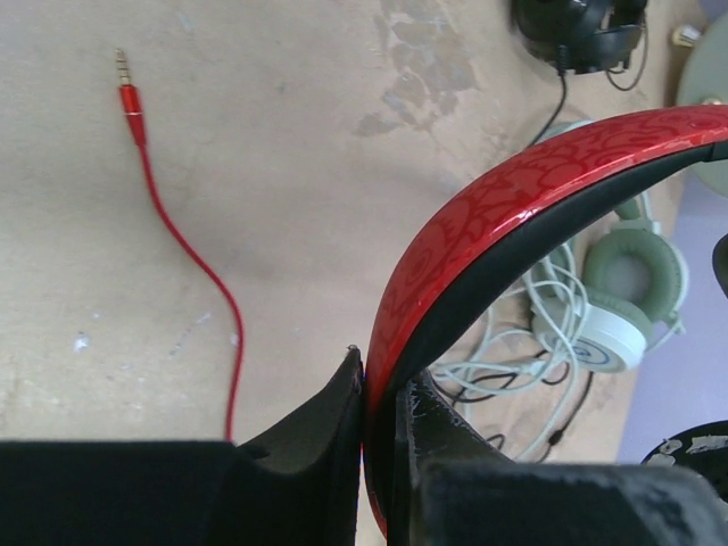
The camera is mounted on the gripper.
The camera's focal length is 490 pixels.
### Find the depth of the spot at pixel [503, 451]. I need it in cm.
Approximately 47.0 cm.

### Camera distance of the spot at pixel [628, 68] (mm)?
The depth is 491 mm.

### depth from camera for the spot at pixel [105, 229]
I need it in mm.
Estimated at 228 mm.

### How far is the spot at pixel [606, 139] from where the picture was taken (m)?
Its depth is about 0.102 m.

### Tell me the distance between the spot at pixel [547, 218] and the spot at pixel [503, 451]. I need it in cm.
Roughly 42.8 cm.

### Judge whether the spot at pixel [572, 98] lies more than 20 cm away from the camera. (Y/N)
Y.

